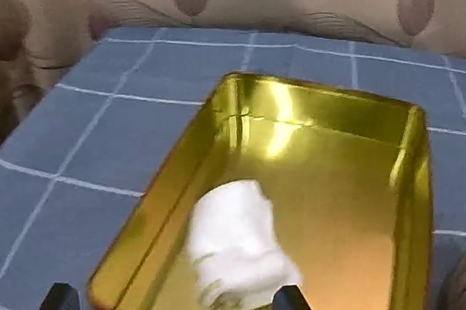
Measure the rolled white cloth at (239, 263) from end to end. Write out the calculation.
Real span ≈ 7.9 cm
Opposite edges: (209, 191), (258, 309)
Apparent span = √((258 - 209)² + (309 - 191)²) = 128 px
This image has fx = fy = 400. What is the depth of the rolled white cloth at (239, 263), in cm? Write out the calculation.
Depth = focal length × real span / apparent span = 400 × 7.9 / 128 = 24.7 cm
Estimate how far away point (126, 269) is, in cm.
24.3
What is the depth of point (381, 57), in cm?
41.4
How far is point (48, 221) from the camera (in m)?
0.308
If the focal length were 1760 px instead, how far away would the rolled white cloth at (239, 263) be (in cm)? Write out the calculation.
Depth = focal length × real span / apparent span = 1760 × 7.9 / 128 = 108.6 cm
